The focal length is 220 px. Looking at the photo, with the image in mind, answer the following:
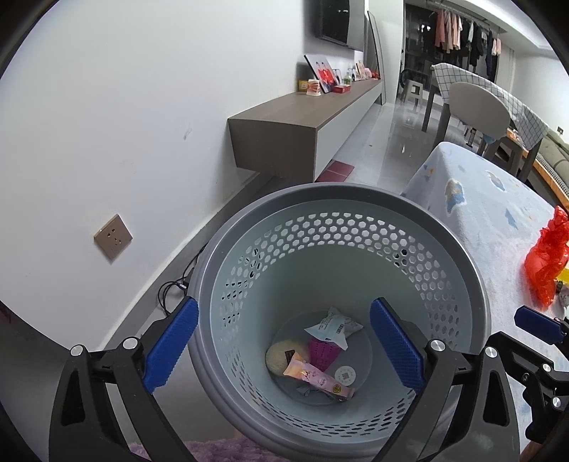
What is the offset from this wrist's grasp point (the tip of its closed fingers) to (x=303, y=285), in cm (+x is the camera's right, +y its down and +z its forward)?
(2.7, 3.7, 18.8)

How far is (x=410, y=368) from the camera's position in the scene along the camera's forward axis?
6.1cm

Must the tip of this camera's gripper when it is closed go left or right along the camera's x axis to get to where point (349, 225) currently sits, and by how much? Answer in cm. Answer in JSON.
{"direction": "right", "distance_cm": 8.0}

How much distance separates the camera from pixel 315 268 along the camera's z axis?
0.30m

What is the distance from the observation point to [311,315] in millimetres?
359

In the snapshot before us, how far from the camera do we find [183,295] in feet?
2.10

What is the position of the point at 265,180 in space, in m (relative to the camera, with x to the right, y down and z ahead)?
(-0.092, -0.276, 1.014)

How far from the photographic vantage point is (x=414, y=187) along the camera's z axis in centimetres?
52.3

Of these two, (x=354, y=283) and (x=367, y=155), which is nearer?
(x=354, y=283)

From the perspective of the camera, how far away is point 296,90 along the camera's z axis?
3.148ft

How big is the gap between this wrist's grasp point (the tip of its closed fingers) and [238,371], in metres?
0.09

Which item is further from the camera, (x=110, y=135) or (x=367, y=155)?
(x=367, y=155)

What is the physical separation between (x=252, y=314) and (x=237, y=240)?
111 mm

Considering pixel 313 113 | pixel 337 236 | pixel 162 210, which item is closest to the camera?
pixel 337 236

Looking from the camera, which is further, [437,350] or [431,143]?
[431,143]

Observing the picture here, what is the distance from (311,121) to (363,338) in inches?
23.37

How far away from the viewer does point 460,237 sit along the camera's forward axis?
0.21 m

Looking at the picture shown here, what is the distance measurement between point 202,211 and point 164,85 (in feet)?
1.45

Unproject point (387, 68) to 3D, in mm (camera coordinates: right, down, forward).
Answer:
(1519, -2510, 2238)

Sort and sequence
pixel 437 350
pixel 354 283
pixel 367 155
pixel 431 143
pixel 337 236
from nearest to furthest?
pixel 437 350 → pixel 337 236 → pixel 354 283 → pixel 367 155 → pixel 431 143

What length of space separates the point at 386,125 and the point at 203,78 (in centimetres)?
190.7

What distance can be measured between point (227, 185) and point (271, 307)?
1.976 ft

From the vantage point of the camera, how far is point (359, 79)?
164.3cm

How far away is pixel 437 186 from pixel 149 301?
0.83 meters

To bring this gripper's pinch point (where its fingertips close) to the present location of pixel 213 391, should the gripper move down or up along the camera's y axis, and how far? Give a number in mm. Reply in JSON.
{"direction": "down", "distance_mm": 55}

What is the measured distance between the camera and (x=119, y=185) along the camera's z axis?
398 mm

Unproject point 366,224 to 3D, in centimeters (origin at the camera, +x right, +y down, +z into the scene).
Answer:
(10.1, -1.7, 25.6)
